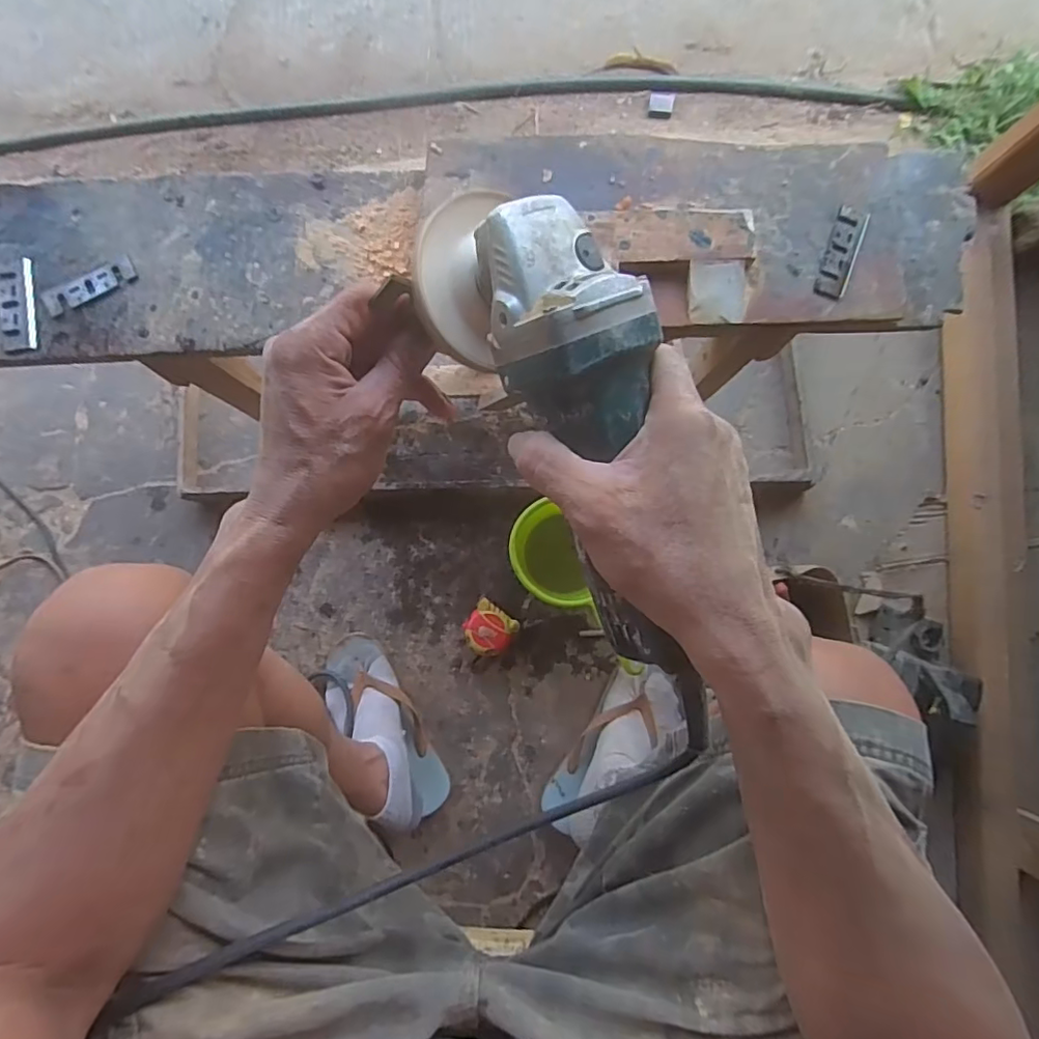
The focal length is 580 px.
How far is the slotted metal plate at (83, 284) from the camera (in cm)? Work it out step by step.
Edges: (44, 307), (134, 267)
Actual size ≈ 8.7 cm
Size in the image = √((134 - 44)² + (307 - 267)²) = 98 px
Depth = focal length · actual size / size in the image = 580 · 8.7 / 98 = 51.5 cm
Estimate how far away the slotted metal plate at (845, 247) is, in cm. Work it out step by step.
Edges: (856, 210), (825, 298)
Actual size ≈ 8.1 cm
Size in the image = √((856 - 825)² + (298 - 210)²) = 93 px
Depth = focal length · actual size / size in the image = 580 · 8.1 / 93 = 50.5 cm
